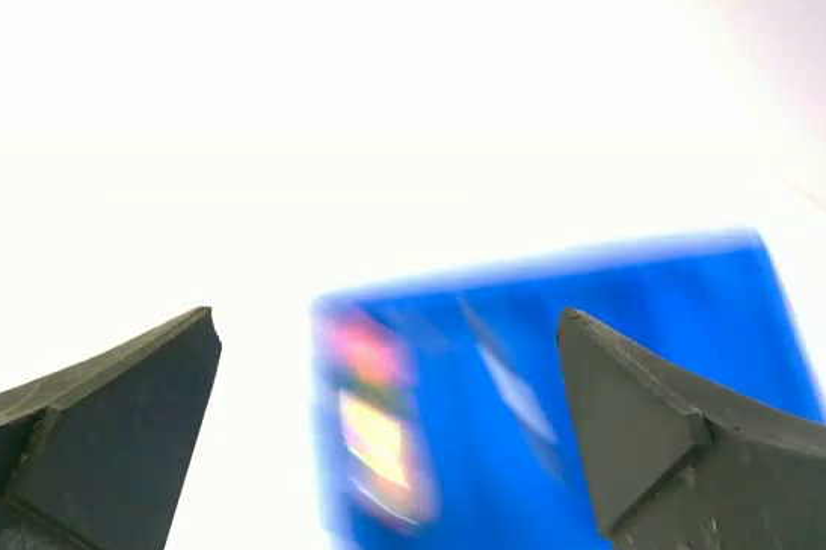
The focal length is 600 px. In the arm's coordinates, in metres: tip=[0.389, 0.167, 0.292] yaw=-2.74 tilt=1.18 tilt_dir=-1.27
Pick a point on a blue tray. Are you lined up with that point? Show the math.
Blue tray: pixel (702, 302)
Going straight down, the gripper lands at: (317, 385)
Offset right in the image: about 0.309 m
Offset up in the image: about 0.071 m
Image right, in the arm's axes = (cos(yaw), sin(yaw)) = (cos(-2.74), sin(-2.74)) = (-0.920, -0.391)
Image up, in the arm's axes = (-sin(yaw), cos(yaw)) = (0.391, -0.920)
Move = offset right * image right + offset up * image up = 0.309 * (-0.920, -0.391) + 0.071 * (0.391, -0.920) = (-0.257, -0.186) m
New position = tip + move = (0.389, 0.167) + (-0.257, -0.186) = (0.132, -0.019) m
Distance to move = sqrt((-0.257)^2 + (-0.186)^2) = 0.317 m
Lined up (within 0.02 m)? 0.317 >= 0.02, so no
